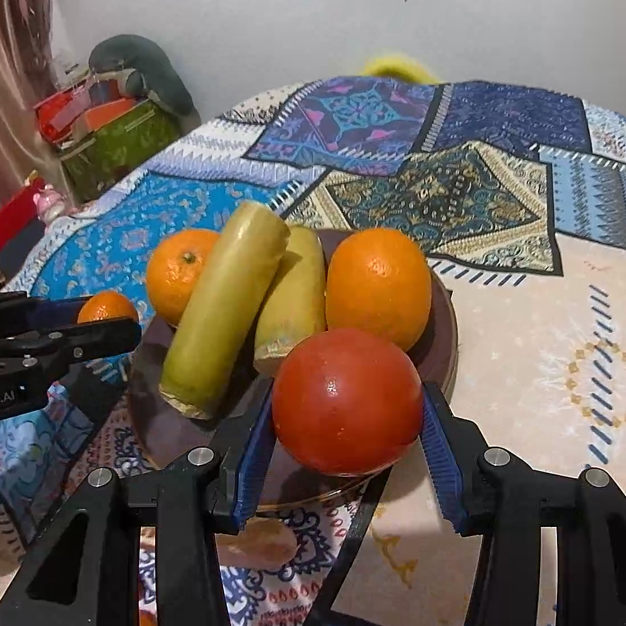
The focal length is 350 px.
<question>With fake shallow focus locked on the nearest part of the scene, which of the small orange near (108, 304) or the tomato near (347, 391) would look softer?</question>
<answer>the small orange</answer>
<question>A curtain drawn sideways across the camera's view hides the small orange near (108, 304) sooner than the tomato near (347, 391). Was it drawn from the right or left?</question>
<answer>left</answer>
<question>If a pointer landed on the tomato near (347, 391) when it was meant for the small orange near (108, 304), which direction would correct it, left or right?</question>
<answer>left</answer>
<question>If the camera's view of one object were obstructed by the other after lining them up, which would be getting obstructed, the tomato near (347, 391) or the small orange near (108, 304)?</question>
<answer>the small orange</answer>
